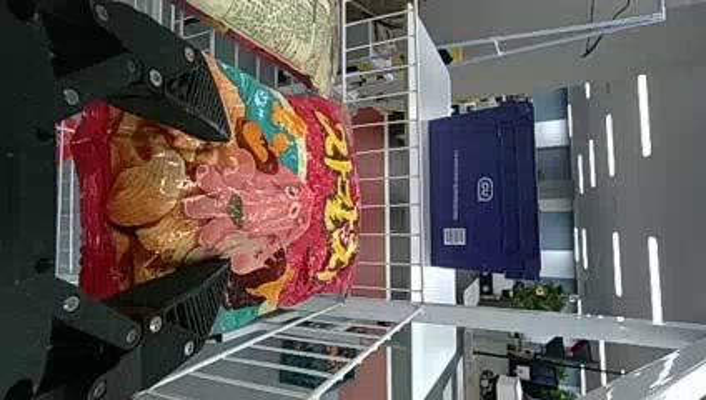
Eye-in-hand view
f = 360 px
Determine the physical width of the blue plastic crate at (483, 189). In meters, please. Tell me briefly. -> Maybe 0.318 m.
